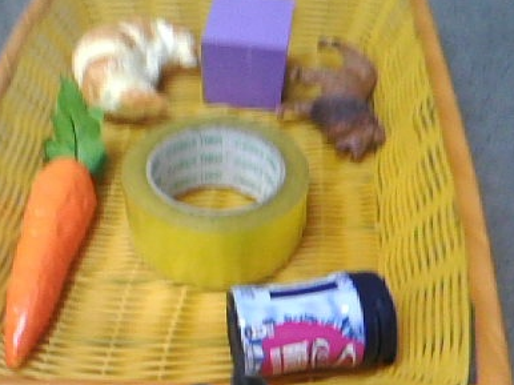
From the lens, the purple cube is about 46.0 centimetres away.
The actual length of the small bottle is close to 8.2 centimetres.
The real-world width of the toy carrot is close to 3.8 centimetres.
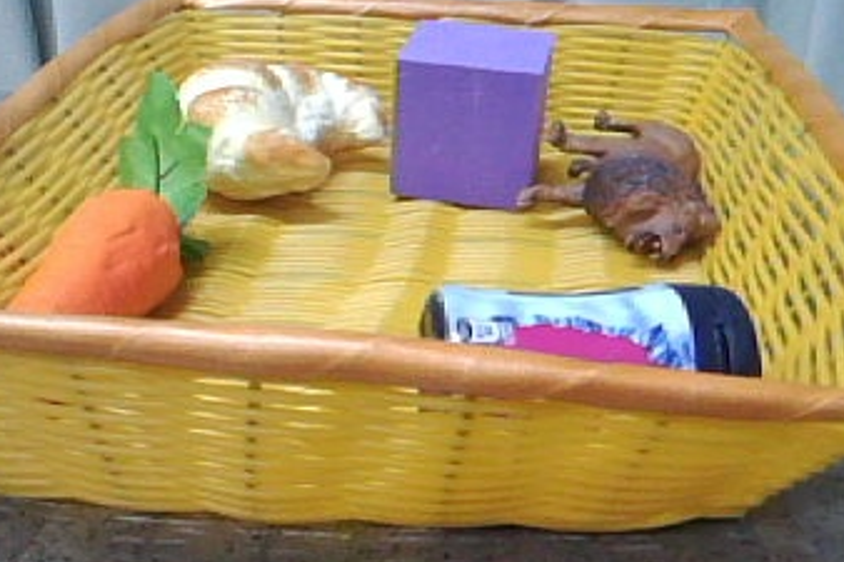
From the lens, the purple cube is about 49.0 centimetres away.
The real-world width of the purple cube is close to 6.1 centimetres.
